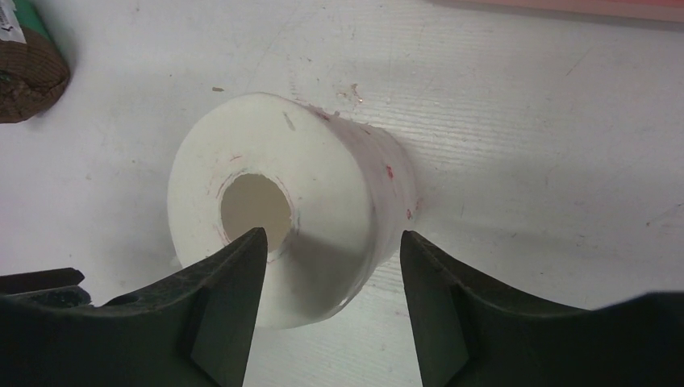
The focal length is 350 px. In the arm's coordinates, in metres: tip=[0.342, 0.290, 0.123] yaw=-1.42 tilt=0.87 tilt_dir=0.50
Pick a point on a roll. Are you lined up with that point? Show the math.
Roll: pixel (293, 171)
Spot straight below the gripper: (332, 235)
Error right in the image ~ -0.017 m
Error up in the image ~ 0.027 m
Image right, in the arm's axes = (cos(yaw), sin(yaw)) = (cos(-1.42), sin(-1.42)) = (0.150, -0.989)
Image up, in the arm's axes = (-sin(yaw), cos(yaw)) = (0.989, 0.150)
Move = error right * image right + error up * image up = -0.017 * (0.150, -0.989) + 0.027 * (0.989, 0.150) = (0.024, 0.021) m
Goal = tip + move = (0.342, 0.290) + (0.024, 0.021) = (0.366, 0.311) m
Length of the move = sqrt(0.024**2 + 0.021**2) = 0.032 m
Lined up (within 0.02 m)? 0.032 >= 0.02, so no
